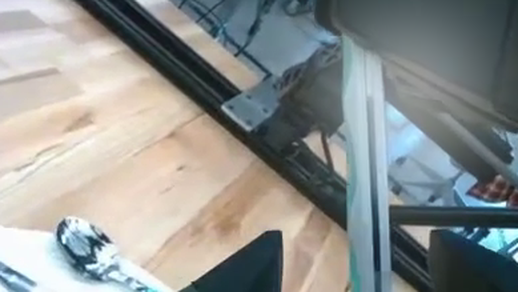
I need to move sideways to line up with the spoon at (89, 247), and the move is 19cm left.
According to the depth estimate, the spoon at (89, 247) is 33cm from the camera.
